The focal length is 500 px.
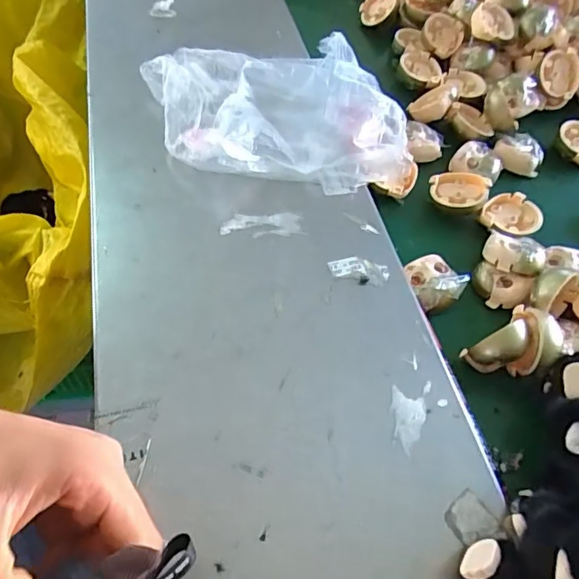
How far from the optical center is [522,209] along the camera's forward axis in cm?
47.3

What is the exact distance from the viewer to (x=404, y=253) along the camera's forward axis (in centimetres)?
45.6

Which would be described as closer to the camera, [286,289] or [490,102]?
[286,289]

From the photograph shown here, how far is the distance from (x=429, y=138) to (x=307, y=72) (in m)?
0.140

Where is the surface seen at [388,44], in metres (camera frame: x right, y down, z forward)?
(0.122, -0.307, 0.627)

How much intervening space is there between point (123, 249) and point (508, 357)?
0.295m

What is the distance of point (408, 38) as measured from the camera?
589 millimetres

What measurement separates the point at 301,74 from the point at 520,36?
301mm

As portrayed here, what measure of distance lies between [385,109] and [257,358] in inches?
10.43

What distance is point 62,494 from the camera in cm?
20.3

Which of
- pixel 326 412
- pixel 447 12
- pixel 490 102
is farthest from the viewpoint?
pixel 447 12

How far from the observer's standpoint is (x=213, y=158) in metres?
0.409

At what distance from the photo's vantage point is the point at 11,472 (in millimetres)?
199

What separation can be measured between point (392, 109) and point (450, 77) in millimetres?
148

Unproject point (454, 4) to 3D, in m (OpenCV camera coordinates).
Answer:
(0.190, -0.331, 0.587)

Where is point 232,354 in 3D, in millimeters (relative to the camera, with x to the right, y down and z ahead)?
(-40, 44, 344)

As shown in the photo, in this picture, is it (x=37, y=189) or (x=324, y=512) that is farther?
(x=37, y=189)

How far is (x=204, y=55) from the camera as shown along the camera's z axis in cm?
47.6

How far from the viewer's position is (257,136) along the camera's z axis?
421 millimetres

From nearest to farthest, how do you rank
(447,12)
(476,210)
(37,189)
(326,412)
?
(326,412) < (476,210) < (447,12) < (37,189)

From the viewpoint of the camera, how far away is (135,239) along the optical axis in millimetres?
390

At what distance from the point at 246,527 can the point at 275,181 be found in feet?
0.887

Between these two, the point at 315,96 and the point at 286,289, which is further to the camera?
the point at 315,96
